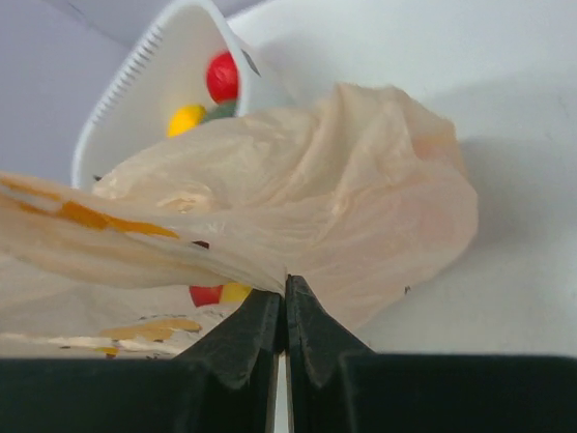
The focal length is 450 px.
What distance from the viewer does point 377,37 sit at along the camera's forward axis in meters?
0.544

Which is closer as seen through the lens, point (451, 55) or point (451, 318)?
point (451, 318)

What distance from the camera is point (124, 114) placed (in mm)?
670

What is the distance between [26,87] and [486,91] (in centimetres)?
72.0

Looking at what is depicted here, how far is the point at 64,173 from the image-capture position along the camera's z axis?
2.634 feet

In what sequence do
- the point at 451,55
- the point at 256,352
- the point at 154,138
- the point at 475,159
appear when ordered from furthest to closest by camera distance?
the point at 154,138
the point at 451,55
the point at 475,159
the point at 256,352

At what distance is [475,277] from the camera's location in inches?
15.97

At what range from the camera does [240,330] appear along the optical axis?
0.092 meters

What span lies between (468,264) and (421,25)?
276mm

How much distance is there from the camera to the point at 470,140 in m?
0.437

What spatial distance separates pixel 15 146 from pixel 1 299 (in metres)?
0.617

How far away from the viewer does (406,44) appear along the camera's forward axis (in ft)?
1.687

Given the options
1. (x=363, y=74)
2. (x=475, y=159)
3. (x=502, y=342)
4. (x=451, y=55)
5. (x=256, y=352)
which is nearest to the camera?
(x=256, y=352)

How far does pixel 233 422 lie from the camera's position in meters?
0.047

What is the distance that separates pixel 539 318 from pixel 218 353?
365 mm

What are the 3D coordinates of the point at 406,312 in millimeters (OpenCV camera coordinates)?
(117, 95, 442)

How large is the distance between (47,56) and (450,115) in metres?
0.697

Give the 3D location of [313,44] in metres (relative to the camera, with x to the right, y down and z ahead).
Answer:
(0.034, -0.234, 0.615)

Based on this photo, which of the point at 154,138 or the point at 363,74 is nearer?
the point at 363,74

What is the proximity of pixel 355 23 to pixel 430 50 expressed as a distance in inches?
4.92

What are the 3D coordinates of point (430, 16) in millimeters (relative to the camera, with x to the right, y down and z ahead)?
(158, -223, 502)

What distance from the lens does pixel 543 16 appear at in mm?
418

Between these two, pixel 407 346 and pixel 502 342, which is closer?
pixel 502 342
